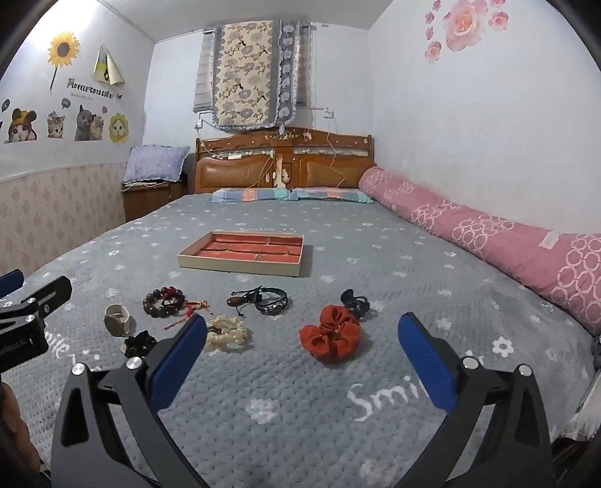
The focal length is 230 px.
estimated depth of the spot at pixel <468, 244> (meters):
0.70
dist the spot at pixel <385, 86> to the spot at pixel <200, 188> (meters):
2.04
the spot at pixel <431, 142> camera range (meters):
1.23
distance the spot at pixel <468, 244> to the spot at pixel <139, 79> (meters):
3.15
the spot at pixel <296, 338>–the spot at pixel <431, 142> distance (meters):
1.49
depth at the spot at pixel <139, 79> (meters):
1.56
depth margin the spot at pixel <385, 86> over the spot at pixel <313, 347> (meters):
1.42
viewer distance to the spot at pixel <296, 338> (meters):
0.35
